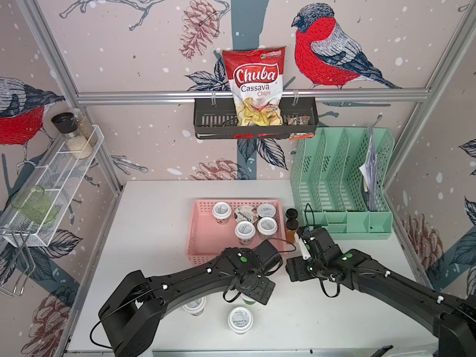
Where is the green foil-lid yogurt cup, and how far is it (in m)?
(264, 210), 1.063 m
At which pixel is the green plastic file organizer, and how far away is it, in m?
(337, 176), 1.121 m
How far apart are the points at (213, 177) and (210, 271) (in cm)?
76.6
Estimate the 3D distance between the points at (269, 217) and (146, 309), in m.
0.653
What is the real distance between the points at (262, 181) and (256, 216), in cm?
25.3
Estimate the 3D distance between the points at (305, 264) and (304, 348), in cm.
26.1
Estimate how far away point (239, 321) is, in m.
0.797
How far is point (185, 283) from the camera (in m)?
0.503
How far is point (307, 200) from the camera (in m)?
1.181
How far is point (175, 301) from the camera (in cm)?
47.4
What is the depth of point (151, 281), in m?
0.479
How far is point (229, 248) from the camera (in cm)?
64.0
